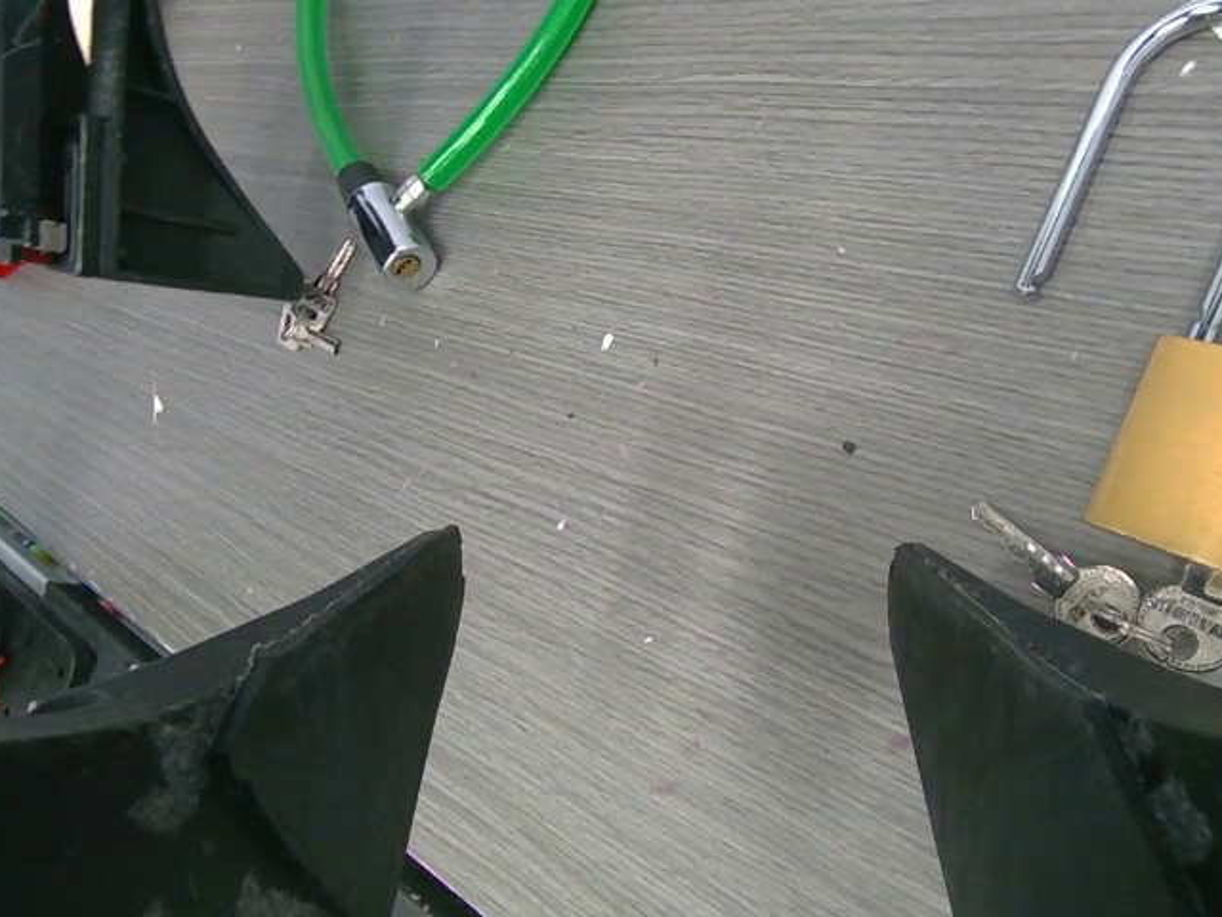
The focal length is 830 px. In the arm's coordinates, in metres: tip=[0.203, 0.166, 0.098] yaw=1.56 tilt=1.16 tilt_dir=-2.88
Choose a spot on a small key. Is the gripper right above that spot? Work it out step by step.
Small key: at (1096, 591)
Spot straight below the gripper: (839, 581)
Error right in the image ~ 0.063 m
Error up in the image ~ -0.003 m
Image right, in the arm's axes = (cos(yaw), sin(yaw)) = (cos(1.56), sin(1.56)) = (0.011, 1.000)
Image up, in the arm's axes = (-sin(yaw), cos(yaw)) = (-1.000, 0.011)
Move = error right * image right + error up * image up = 0.063 * (0.011, 1.000) + (-0.003) * (-1.000, 0.011) = (0.004, 0.063) m
New position = tip + move = (0.203, 0.166) + (0.004, 0.063) = (0.207, 0.229) m
Length of the move = sqrt(0.004**2 + 0.063**2) = 0.063 m
Lined up (within 0.02 m)? 0.063 >= 0.02, so no
